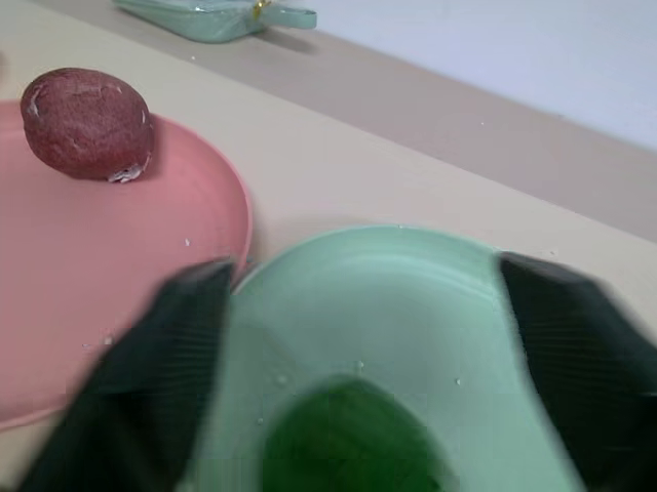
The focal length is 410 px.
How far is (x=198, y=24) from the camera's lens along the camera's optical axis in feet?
1.311

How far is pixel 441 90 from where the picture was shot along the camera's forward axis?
45.3 cm

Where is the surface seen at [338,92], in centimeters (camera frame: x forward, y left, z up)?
(38.8, -1.4, 14.6)

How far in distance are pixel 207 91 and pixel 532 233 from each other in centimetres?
27.5

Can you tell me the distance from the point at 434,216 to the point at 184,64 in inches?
10.50

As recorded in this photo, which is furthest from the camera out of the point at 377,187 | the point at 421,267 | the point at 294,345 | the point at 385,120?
the point at 385,120

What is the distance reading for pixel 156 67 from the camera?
35.2 cm

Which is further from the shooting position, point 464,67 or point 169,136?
point 464,67

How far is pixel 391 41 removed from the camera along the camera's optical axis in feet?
1.594

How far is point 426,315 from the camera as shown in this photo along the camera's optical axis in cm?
19.9

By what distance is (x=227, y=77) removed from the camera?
1.194 ft

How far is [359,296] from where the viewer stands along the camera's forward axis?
0.653 feet

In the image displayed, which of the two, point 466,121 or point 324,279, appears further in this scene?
point 466,121

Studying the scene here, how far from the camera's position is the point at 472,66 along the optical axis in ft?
1.556

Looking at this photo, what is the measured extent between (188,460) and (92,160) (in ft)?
0.614

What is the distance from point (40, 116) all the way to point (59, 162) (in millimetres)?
24

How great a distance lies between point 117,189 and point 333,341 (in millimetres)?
145

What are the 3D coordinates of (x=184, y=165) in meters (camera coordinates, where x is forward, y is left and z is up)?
(0.236, 0.081, 0.046)

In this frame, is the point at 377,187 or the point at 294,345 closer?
the point at 294,345

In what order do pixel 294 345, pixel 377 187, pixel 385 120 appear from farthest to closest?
pixel 385 120 → pixel 377 187 → pixel 294 345

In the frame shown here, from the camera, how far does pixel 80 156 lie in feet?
0.679

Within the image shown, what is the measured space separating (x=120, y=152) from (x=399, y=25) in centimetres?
38.6

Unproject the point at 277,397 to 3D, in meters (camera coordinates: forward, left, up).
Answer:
(0.149, 0.017, -0.056)
